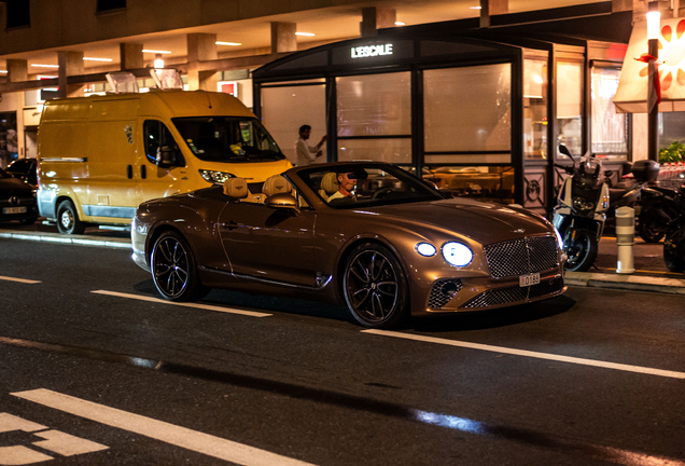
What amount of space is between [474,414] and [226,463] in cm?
152

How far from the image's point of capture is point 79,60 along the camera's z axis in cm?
3475

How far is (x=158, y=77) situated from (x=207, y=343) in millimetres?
11618

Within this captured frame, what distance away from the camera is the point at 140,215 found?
1024 cm

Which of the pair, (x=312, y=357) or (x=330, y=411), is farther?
(x=312, y=357)

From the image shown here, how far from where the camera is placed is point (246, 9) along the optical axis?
26891 millimetres

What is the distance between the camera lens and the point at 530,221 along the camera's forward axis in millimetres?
7965

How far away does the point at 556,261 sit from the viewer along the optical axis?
7945mm

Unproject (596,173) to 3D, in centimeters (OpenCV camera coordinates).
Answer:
(291, -69, 1071)

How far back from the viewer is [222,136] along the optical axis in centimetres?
1541

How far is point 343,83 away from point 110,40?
50.4ft

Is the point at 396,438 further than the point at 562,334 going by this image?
No

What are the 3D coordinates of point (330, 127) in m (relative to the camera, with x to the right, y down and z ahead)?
(-0.26, -2.18, 19.42)

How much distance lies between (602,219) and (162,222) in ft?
16.0

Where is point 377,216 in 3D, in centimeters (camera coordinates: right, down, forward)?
(30, -14, 789)

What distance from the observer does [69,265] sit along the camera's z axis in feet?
42.6

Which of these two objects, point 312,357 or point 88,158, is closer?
point 312,357

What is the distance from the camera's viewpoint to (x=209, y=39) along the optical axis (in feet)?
97.0

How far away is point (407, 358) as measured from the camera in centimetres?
674

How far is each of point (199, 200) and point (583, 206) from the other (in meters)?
4.33

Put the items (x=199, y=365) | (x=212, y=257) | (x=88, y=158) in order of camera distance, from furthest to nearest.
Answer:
1. (x=88, y=158)
2. (x=212, y=257)
3. (x=199, y=365)

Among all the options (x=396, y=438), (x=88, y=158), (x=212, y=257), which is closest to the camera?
(x=396, y=438)

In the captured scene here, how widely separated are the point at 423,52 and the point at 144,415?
13396 mm
